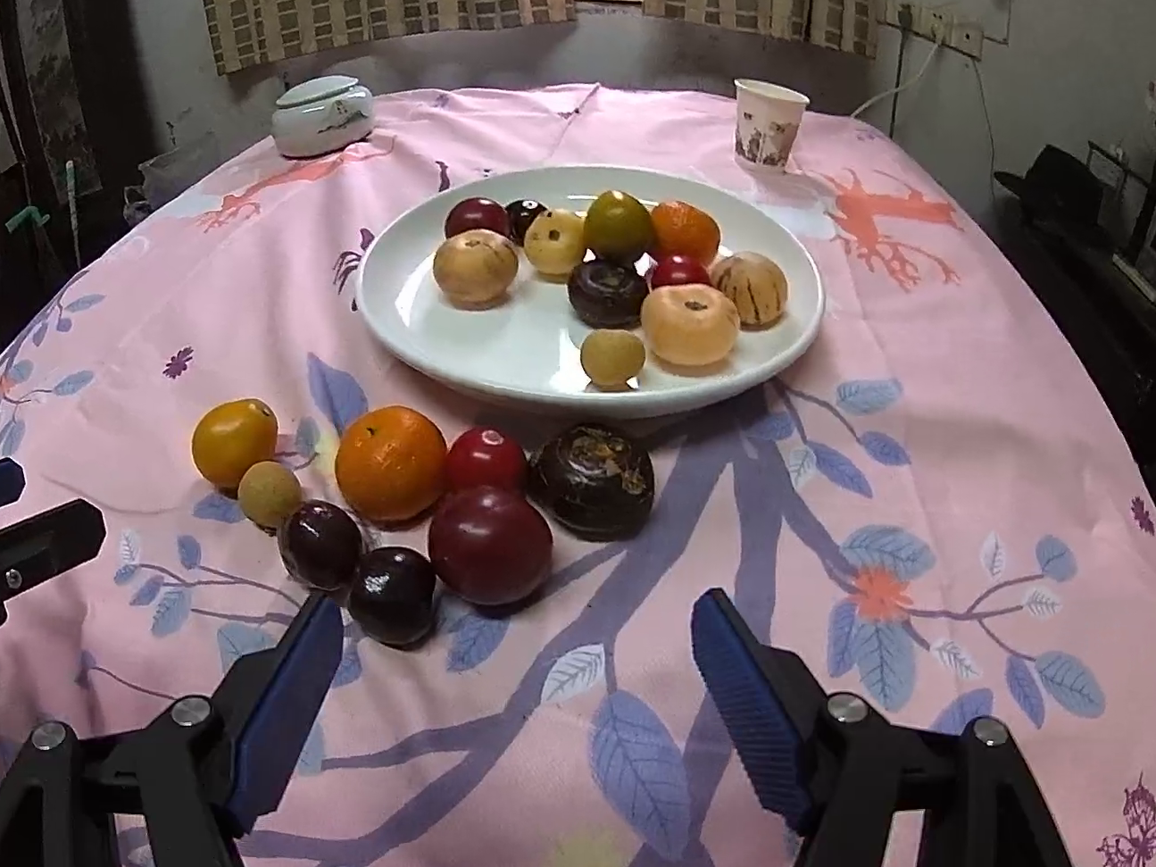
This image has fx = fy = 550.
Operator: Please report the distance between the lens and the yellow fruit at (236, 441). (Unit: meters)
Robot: About 0.214 meters.
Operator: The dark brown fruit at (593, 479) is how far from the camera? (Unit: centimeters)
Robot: About 19.0 centimeters.
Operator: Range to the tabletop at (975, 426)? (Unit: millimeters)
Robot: About 206 millimeters.
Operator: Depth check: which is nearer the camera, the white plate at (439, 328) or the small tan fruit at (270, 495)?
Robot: The small tan fruit.
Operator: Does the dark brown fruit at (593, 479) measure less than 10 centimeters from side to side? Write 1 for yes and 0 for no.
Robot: 1
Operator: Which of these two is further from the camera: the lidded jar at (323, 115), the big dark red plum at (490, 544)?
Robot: The lidded jar.
